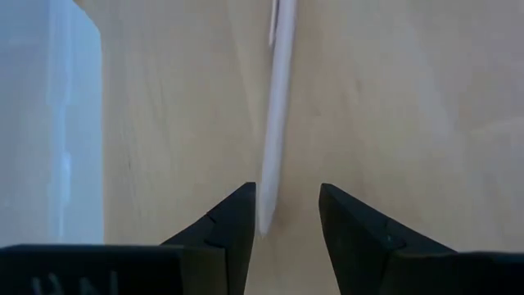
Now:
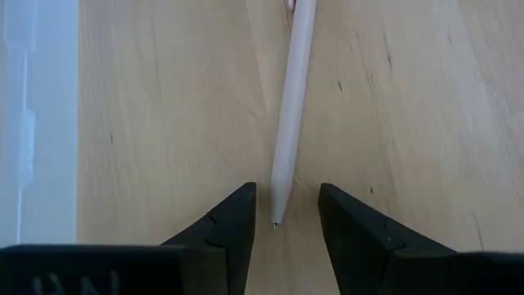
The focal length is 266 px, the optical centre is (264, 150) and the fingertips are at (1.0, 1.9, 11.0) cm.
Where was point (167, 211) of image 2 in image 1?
[174, 223]
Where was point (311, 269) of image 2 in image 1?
[303, 272]
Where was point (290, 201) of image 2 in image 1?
[276, 211]
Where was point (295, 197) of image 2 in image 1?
[280, 208]
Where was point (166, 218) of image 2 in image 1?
[174, 228]
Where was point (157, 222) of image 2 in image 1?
[167, 231]
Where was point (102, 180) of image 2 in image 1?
[122, 199]
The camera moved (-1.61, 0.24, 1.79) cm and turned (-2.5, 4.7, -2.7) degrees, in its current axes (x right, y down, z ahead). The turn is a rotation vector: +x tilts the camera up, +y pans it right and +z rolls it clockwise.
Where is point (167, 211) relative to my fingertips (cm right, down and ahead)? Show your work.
Same point in image 1: (174, 223)
Lens distortion: small
With the camera's turn undone = (174, 223) rotated by (2.5, -4.7, 2.7) degrees = (147, 208)
Shift in x = 147 - 167 = -20 px
Pixels from centre = 147 - 264 = -117 px
Depth = (focal length * move right - pixels from centre * move ahead) / shift = (266 * (-1.61) - (-117) * 1.79) / (-20) = (-428.26 - (-209.43)) / (-20) = -218.83 / (-20) = 10.9 cm
Right of the camera = (x - centre x) * depth / focal length = (167 - 264) * 10.9 / 266 = -4.0 cm
Down from the camera = (y - centre y) * depth / focal length = (211 - 150) * 10.9 / 266 = 2.5 cm
From the fingertips = (right, down, depth) - fingertips = (-4.0, 2.5, 10.9) - (1.0, 1.9, 11.0) = (-5.0, 0.6, -0.1) cm
Would the fingertips close on that exact spot? no
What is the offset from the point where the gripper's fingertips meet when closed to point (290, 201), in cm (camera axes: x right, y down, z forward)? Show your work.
Same point in image 1: (276, 211)
Lens distortion: small
With the camera's turn undone = (276, 211) rotated by (2.5, -4.7, 2.7) degrees = (252, 199)
Shift in x = 252 - 290 = -38 px
Pixels from centre = 252 - 264 = -12 px
Depth = (focal length * move right - pixels from centre * move ahead) / shift = (266 * (-1.61) - (-12) * 1.79) / (-38) = (-428.26 - (-21.48)) / (-38) = -406.78 / (-38) = 10.7 cm
Right of the camera = (x - centre x) * depth / focal length = (290 - 264) * 10.7 / 266 = 1.0 cm
Down from the camera = (y - centre y) * depth / focal length = (201 - 150) * 10.7 / 266 = 2.1 cm
From the fingertips = (right, down, depth) - fingertips = (1.0, 2.1, 10.7) - (1.0, 1.9, 11.0) = (0.0, 0.2, -0.3) cm
Would the fingertips close on that exact spot? yes
